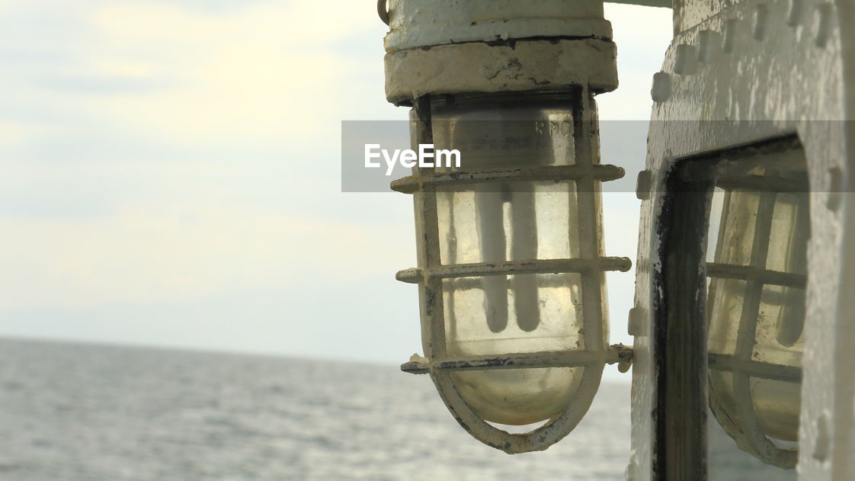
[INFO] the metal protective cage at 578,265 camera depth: 39.5 inches
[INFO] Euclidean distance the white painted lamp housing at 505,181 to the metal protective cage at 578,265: 2.5 inches
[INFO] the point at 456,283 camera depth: 40.3 inches
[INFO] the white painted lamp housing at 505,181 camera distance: 39.5 inches
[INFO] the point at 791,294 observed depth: 35.1 inches
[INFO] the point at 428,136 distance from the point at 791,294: 9.8 inches
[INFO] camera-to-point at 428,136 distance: 40.6 inches
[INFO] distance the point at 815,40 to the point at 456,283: 12.9 inches
